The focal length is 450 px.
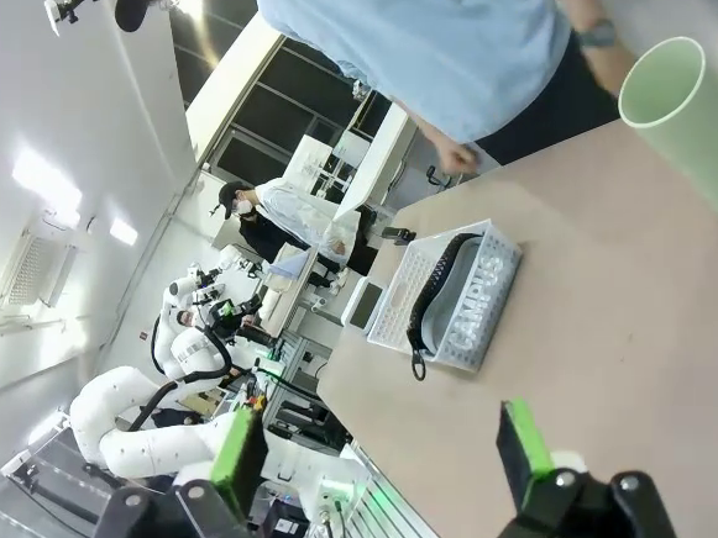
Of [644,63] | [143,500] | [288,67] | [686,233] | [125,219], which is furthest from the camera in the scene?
[288,67]

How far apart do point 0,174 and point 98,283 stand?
243.1 centimetres

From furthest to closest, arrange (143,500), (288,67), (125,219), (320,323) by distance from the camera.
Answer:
(288,67) > (125,219) > (320,323) > (143,500)

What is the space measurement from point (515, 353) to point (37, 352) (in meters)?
4.159

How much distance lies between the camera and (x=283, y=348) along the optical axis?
266.0cm

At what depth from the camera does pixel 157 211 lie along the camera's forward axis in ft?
17.112

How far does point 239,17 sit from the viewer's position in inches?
181.07

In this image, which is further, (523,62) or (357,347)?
(357,347)

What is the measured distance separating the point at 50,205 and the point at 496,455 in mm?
3377

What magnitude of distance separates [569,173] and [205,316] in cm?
103.3

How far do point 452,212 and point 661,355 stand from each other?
641 mm

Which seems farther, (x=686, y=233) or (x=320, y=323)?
(x=320, y=323)

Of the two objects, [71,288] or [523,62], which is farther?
[71,288]

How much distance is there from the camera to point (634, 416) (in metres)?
0.322

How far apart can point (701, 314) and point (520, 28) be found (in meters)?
0.505

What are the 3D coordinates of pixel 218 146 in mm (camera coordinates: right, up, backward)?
(-1885, 1653, -5596)

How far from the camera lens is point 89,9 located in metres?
2.080

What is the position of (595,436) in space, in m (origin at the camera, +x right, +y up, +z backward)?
(0.220, -0.155, -0.353)

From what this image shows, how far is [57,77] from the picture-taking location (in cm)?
214.3

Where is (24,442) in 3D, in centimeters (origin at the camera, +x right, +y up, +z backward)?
(-333.4, -170.6, -328.0)

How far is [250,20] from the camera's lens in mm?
4709

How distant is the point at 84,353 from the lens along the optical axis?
14.484 feet

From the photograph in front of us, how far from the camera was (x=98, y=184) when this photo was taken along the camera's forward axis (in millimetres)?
3377
